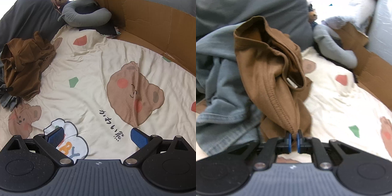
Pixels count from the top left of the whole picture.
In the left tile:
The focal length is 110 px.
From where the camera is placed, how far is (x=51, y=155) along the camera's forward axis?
60mm

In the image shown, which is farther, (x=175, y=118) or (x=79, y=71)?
(x=79, y=71)

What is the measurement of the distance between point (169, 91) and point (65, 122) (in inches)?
13.40

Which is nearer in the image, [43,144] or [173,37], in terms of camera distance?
[43,144]

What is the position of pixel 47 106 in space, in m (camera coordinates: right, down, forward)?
(-0.192, 0.033, 0.392)

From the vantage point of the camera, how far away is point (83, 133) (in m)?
0.304

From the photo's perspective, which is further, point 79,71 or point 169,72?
point 79,71

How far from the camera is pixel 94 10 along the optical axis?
534 millimetres

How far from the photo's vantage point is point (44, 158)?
53 millimetres

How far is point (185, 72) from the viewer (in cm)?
31.7

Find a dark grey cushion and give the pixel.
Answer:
(17, 19)

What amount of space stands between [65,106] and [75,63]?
211 mm

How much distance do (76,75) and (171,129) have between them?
376mm

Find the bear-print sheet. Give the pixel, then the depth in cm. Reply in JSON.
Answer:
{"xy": [100, 84], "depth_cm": 38.0}

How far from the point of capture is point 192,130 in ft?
0.719

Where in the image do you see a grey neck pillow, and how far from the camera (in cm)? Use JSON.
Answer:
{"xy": [85, 16], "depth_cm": 48.6}

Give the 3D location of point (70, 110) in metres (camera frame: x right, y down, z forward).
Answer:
(-0.088, 0.042, 0.355)

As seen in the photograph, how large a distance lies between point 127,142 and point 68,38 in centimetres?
56.1

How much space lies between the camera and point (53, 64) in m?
0.508

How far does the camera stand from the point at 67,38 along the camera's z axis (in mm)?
538
